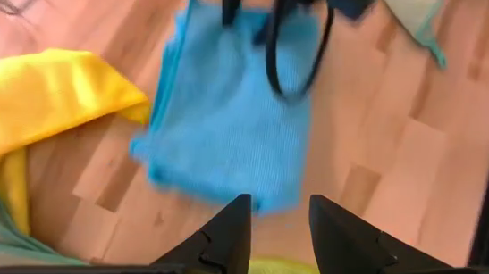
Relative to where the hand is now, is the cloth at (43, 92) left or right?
That's left.
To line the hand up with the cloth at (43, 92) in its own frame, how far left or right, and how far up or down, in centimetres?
The in-plane displacement from the gripper axis to the cloth at (43, 92) amounts to 19.2 cm left and 2.6 cm up.
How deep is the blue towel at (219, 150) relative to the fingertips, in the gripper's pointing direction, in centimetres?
15.3 cm or so.
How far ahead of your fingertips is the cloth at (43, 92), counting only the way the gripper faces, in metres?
I'd say 0.148 m.
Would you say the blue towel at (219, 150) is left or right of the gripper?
I'm going with left.
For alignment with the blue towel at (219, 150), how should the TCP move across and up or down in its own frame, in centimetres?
It's 4.6 cm left and 2.7 cm down in the gripper's frame.
